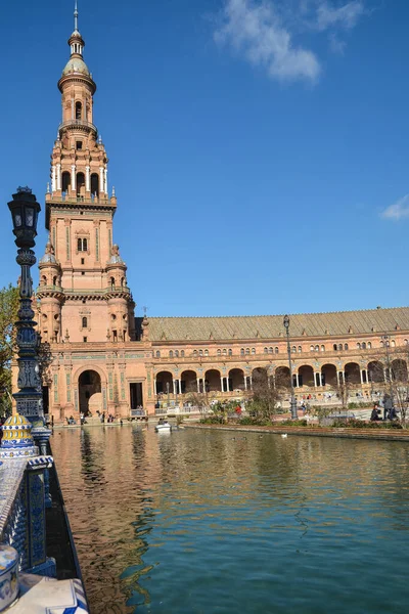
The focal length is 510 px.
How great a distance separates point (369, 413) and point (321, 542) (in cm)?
3238

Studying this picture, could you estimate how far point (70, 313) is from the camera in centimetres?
6812

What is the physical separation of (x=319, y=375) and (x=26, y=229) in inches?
2880

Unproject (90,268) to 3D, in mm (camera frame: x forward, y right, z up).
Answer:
(69625, -15514, 5218)

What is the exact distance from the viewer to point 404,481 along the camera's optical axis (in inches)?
534

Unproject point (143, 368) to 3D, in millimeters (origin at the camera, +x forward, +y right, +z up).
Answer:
(65625, -7803, -7934)

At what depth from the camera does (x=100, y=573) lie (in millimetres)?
7953

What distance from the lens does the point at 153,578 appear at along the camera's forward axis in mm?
7660

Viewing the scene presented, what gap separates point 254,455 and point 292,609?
582 inches

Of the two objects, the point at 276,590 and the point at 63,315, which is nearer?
the point at 276,590

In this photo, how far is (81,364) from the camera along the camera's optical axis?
63875 mm

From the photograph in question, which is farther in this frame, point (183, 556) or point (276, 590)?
point (183, 556)

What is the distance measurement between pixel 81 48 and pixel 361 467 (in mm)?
80386

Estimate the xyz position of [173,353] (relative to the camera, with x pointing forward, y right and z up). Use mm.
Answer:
(77562, -4727, -7052)

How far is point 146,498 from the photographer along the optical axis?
13.5 meters

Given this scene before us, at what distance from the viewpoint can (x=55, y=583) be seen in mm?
2922

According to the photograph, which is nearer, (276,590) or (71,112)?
(276,590)

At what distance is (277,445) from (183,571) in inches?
665

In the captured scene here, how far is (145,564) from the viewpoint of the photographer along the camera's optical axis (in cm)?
831

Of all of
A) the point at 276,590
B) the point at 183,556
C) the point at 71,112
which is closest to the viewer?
the point at 276,590

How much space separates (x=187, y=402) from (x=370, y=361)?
30568mm

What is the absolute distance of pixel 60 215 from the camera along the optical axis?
69375 mm

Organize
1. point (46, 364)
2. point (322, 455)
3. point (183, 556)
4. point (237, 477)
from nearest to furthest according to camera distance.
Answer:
point (183, 556) < point (237, 477) < point (322, 455) < point (46, 364)
